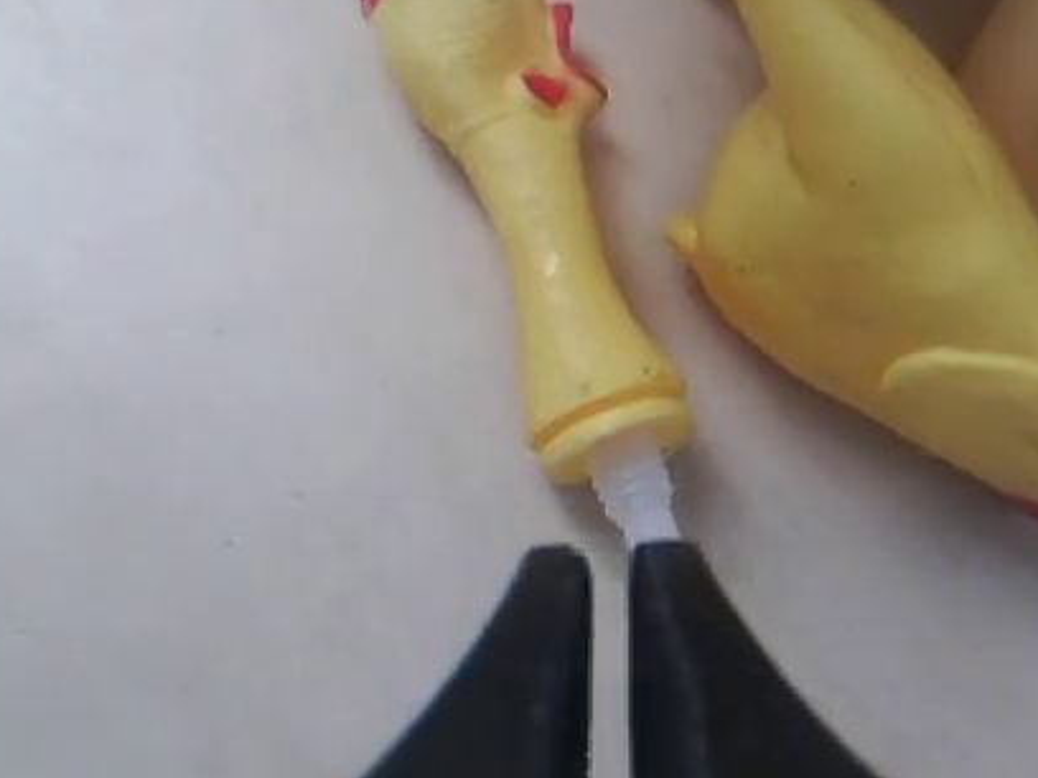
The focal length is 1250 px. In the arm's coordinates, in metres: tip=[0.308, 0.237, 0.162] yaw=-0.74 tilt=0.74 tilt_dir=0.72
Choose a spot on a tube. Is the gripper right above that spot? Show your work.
Tube: pixel (637, 502)
Where the gripper would land: (516, 732)
Offset right in the picture ≈ 0.024 m
Offset up in the picture ≈ 0.049 m
Picture right, in the arm's axes = (cos(yaw), sin(yaw)) = (cos(-0.74), sin(-0.74)) = (0.738, -0.674)
Picture up, in the arm's axes = (-sin(yaw), cos(yaw)) = (0.674, 0.738)
Move = offset right × picture right + offset up × picture up = 0.024 × (0.738, -0.674) + 0.049 × (0.674, 0.738) = (0.051, 0.020) m
Target = tip + move = (0.308, 0.237) + (0.051, 0.020) = (0.359, 0.257) m
Distance to move = √(0.051² + 0.020²) = 0.055 m
Lined up (within 0.02 m)? 0.055 ≥ 0.02, so no
